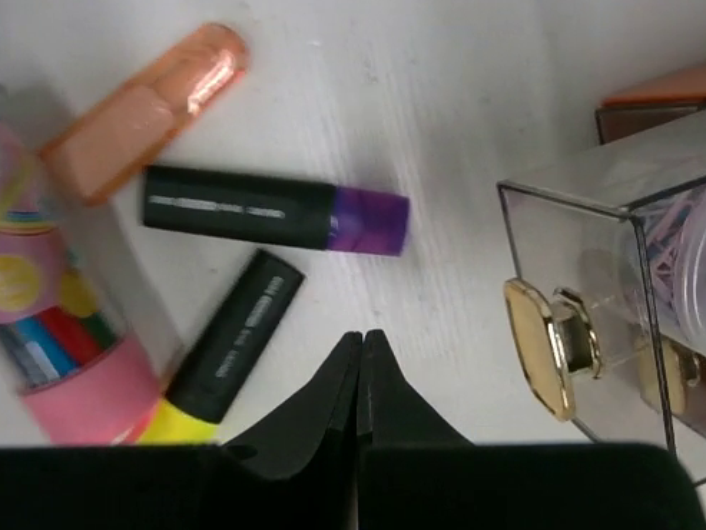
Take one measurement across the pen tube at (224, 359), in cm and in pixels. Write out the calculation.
Real size ≈ 2.5 cm
Opposite edges: (196, 342), (248, 373)
Size in pixels = √((248 − 196)² + (373 − 342)²) = 61 px
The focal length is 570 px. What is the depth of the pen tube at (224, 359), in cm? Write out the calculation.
Distance from the camera = focal length × real size ÷ size in pixels = 570 × 2.5 ÷ 61 = 23.4 cm
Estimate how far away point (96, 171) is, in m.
0.203
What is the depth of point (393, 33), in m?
0.230
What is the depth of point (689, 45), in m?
0.264
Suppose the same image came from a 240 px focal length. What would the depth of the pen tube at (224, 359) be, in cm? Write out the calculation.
Distance from the camera = focal length × real size ÷ size in pixels = 240 × 2.5 ÷ 61 = 9.8 cm
